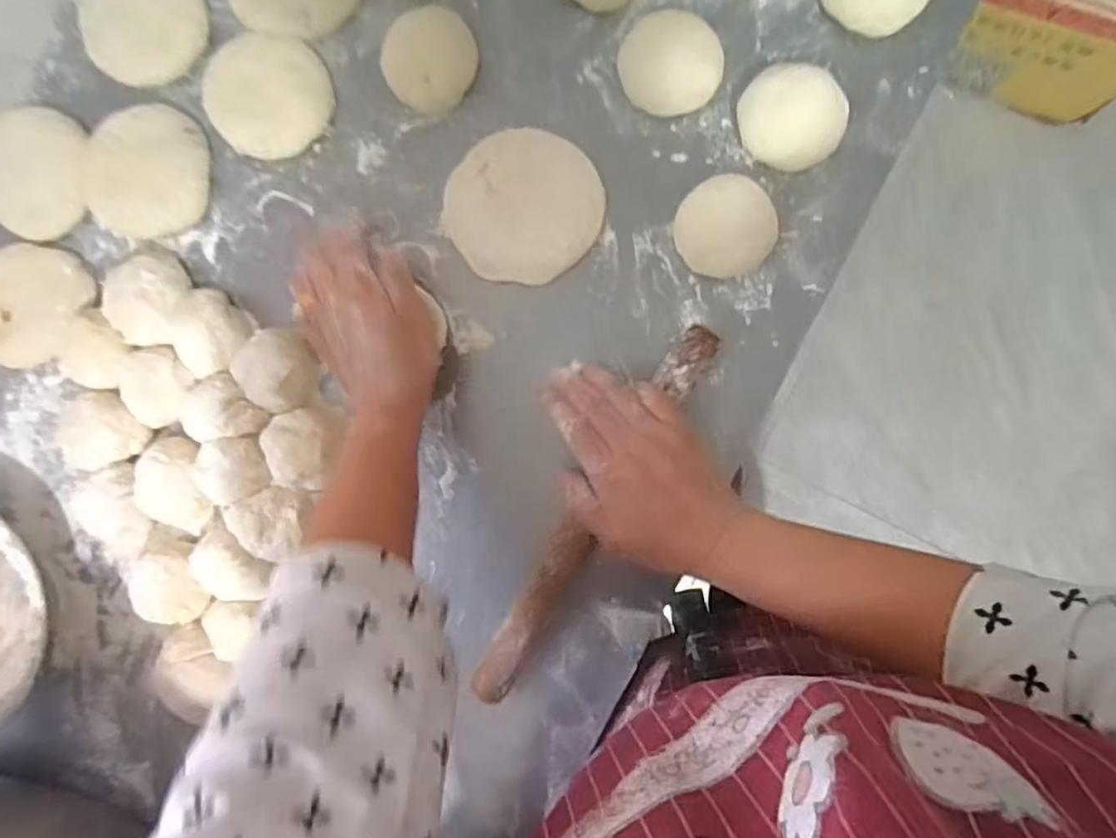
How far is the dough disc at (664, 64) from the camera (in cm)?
44.4
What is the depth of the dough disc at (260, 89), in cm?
46.9
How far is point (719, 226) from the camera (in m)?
0.43
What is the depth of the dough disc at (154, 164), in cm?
47.1
